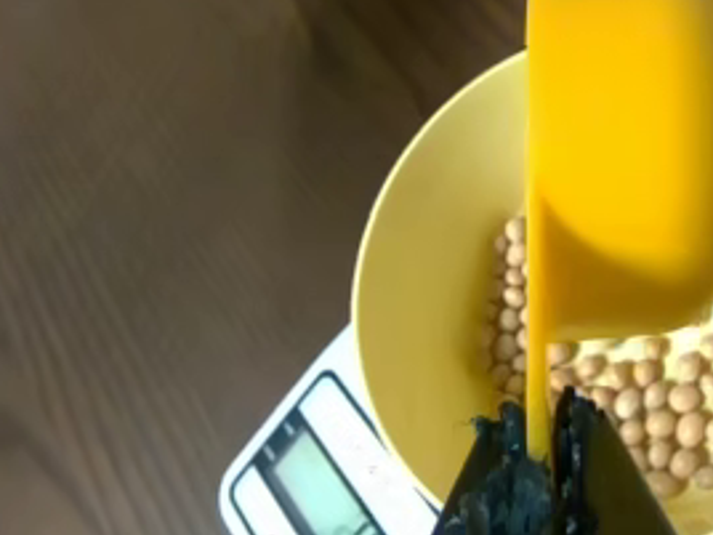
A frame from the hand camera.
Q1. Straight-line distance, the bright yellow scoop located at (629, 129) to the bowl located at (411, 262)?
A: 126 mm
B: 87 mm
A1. A: 126 mm

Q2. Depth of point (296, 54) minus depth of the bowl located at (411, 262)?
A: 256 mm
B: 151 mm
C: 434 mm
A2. B: 151 mm

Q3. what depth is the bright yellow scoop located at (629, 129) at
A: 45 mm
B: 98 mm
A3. B: 98 mm

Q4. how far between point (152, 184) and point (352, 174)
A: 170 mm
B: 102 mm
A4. B: 102 mm

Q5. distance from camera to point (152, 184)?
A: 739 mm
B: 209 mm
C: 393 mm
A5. C: 393 mm

